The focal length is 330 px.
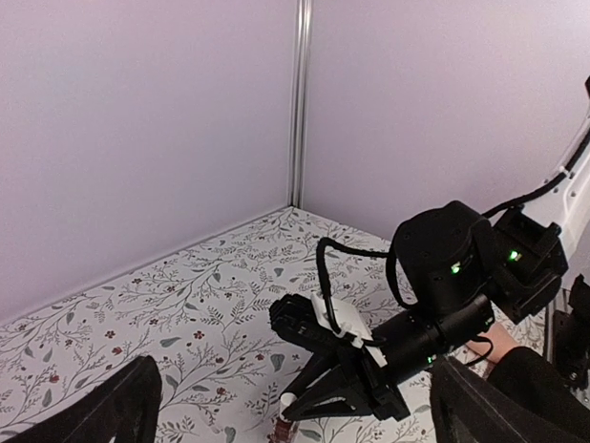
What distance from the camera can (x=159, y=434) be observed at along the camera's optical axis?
0.293m

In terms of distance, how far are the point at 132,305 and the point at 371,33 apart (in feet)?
2.534

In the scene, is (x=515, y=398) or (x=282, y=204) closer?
(x=515, y=398)

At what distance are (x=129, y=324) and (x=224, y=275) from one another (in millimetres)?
204

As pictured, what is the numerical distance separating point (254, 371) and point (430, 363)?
0.244m

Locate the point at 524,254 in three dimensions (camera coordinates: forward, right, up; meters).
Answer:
(0.227, 0.193, -0.029)

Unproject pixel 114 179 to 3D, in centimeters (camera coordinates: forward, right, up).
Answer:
(53.2, -33.2, 7.5)

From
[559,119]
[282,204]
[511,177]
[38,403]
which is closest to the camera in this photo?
[38,403]

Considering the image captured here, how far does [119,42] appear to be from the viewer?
449mm

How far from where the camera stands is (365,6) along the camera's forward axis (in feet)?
2.166

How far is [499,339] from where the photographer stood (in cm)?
40.7

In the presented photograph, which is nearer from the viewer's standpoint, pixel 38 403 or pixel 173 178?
pixel 38 403

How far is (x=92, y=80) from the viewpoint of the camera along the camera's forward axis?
437mm

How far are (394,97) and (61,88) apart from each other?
68.4cm

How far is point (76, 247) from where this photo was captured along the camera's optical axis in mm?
502

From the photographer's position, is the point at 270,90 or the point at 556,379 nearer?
the point at 556,379

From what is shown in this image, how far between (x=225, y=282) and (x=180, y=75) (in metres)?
0.409

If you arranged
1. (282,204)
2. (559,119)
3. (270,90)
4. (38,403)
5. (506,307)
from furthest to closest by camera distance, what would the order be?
(282,204) > (270,90) > (559,119) > (38,403) > (506,307)

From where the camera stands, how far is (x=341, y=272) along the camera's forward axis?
63.0cm

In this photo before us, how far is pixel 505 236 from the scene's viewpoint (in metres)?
0.252

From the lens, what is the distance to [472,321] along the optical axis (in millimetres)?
229

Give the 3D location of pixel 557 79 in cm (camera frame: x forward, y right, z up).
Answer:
(46.0, 52.4, 27.9)

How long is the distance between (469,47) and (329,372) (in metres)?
0.671
